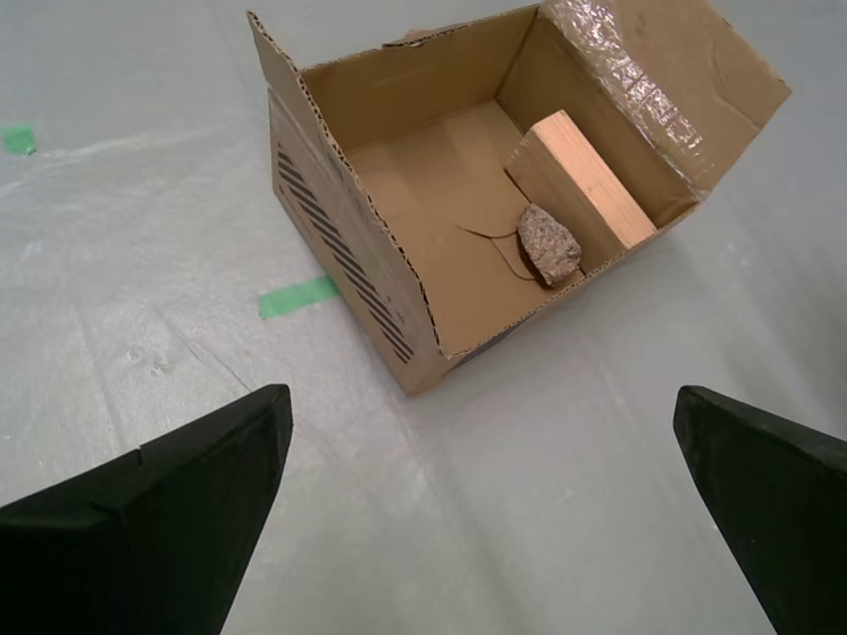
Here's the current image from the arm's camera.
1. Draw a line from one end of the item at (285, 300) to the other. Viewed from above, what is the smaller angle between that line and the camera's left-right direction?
25 deg
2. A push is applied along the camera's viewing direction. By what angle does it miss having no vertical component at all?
66 deg
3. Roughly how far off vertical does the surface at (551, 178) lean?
1 deg
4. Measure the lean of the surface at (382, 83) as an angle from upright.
0 deg
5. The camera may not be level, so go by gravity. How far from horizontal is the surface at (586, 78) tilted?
90 deg
